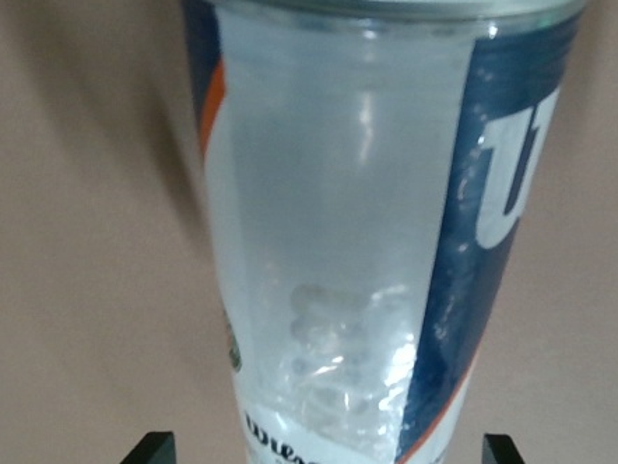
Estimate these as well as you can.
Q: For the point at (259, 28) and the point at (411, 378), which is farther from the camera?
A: point at (411, 378)
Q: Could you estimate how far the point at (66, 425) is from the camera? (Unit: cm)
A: 26.4
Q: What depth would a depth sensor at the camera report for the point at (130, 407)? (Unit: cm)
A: 25.3
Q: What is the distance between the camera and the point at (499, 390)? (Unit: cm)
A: 24.4
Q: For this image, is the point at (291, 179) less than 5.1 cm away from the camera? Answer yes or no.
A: No.
